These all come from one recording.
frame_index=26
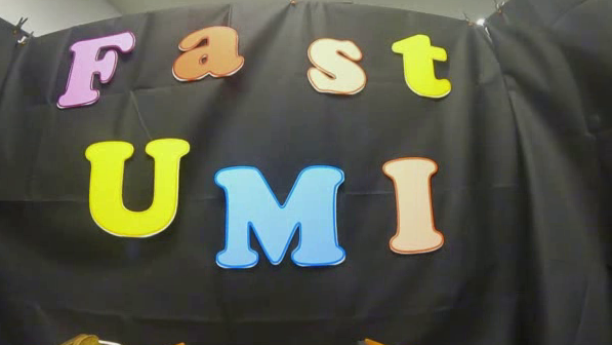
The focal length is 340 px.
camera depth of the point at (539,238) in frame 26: 0.787 metres
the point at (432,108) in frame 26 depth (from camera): 1.032 metres
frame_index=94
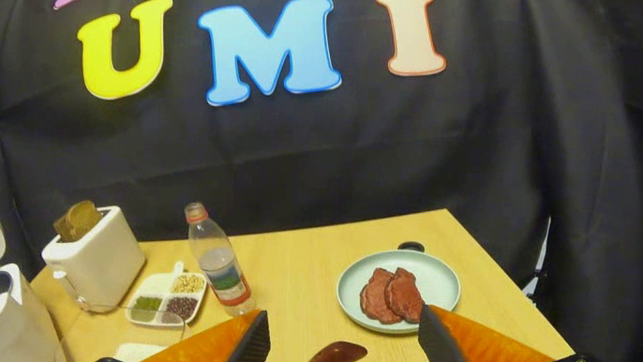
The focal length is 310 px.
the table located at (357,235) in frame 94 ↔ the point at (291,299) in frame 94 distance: 0.244 metres
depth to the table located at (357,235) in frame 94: 0.672 metres
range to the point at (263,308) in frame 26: 0.828 metres
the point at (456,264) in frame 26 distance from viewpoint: 0.883 metres
